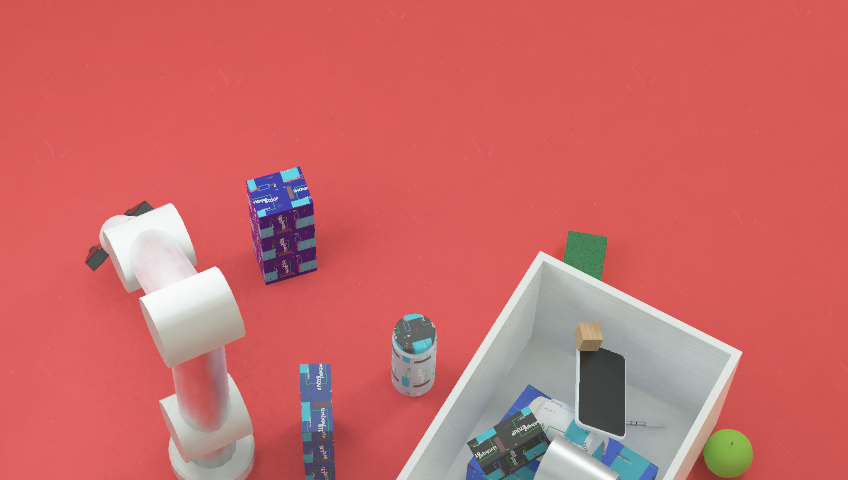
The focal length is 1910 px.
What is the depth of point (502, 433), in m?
2.457
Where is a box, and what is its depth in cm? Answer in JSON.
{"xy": [317, 421], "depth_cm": 248.1}
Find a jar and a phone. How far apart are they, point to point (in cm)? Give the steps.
Jar: pixel (414, 355), depth ≈ 258.4 cm
Phone: pixel (601, 393), depth ≈ 253.0 cm
Gap across the image ≈ 25.2 cm
Depth gap = 258.4 - 253.0 = 5.4 cm
Distance = √(gap across the image² + depth gap²) = √(25.2² + 5.4²) = 25.8 cm
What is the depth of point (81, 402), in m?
2.678
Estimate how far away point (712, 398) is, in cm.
245.9
